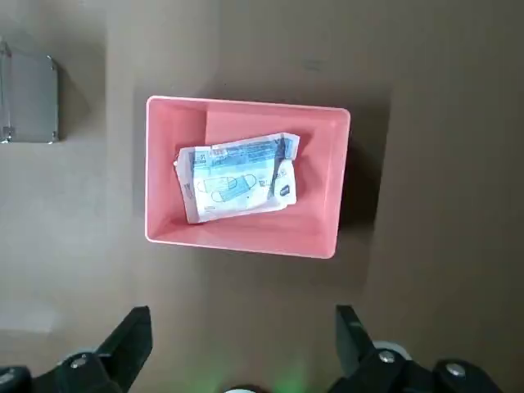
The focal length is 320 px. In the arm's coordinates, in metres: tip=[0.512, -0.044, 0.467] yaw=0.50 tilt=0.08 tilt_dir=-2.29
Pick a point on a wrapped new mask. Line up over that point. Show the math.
Wrapped new mask: pixel (237, 178)
Where the gripper would land: (277, 193)
Error right in the picture ≈ -0.075 m
Error up in the picture ≈ 0.028 m
Picture right, in the arm's axes = (cos(yaw), sin(yaw)) = (cos(0.50), sin(0.50)) = (0.878, 0.479)
Picture up, in the arm's axes = (-sin(yaw), cos(yaw)) = (-0.479, 0.878)
Move = error right × picture right + error up × picture up = -0.075 × (0.878, 0.479) + 0.028 × (-0.479, 0.878) = (-0.079, -0.011) m
New position = tip + move = (0.512, -0.044) + (-0.079, -0.011) = (0.433, -0.055) m
Length of the move = √((-0.079)² + (-0.011)²) = 0.080 m
Lined up before moving (within 0.02 m)? 0.080 ≥ 0.02, so no
